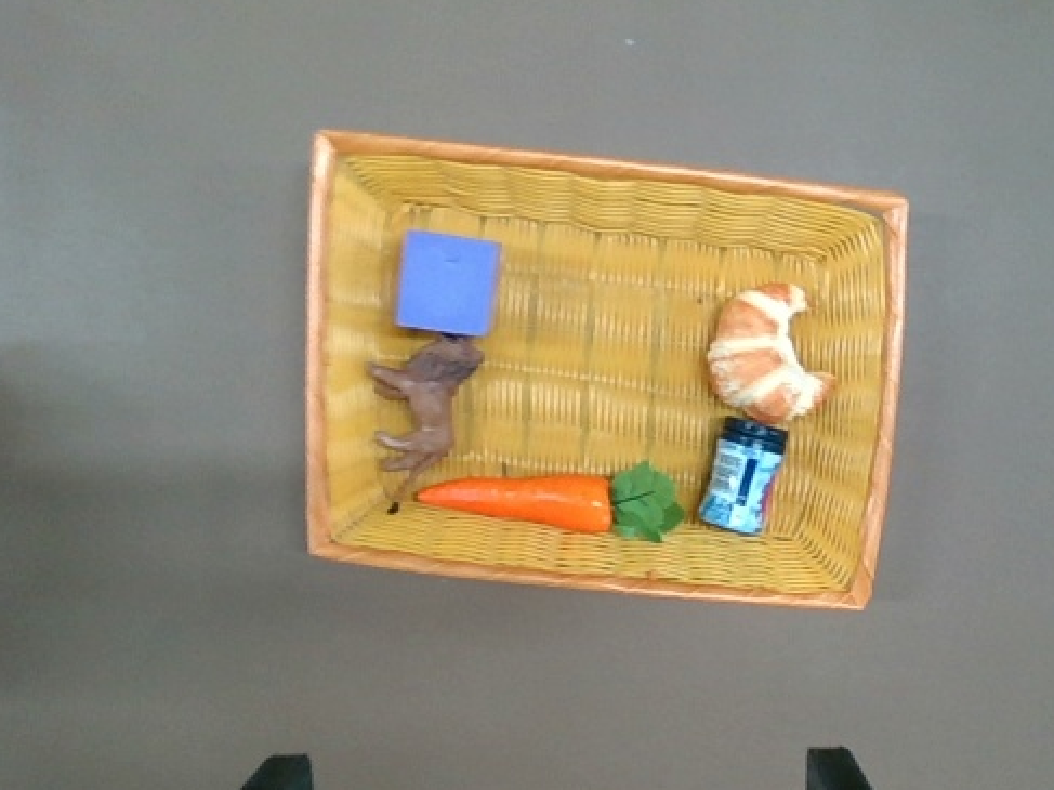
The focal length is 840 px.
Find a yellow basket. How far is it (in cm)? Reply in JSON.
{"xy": [332, 369], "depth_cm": 56.2}
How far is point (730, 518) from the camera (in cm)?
59.6
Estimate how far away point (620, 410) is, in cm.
62.4
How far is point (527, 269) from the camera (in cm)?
60.7
